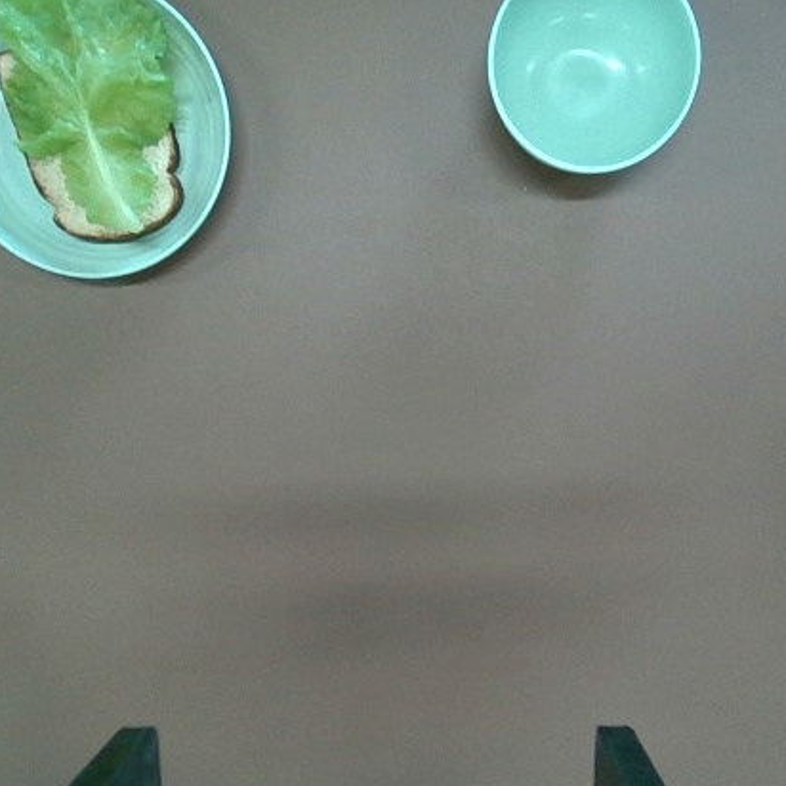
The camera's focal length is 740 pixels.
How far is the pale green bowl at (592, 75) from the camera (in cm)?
46.2
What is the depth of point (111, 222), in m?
0.493
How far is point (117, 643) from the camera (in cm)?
58.4
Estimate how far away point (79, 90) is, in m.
0.484
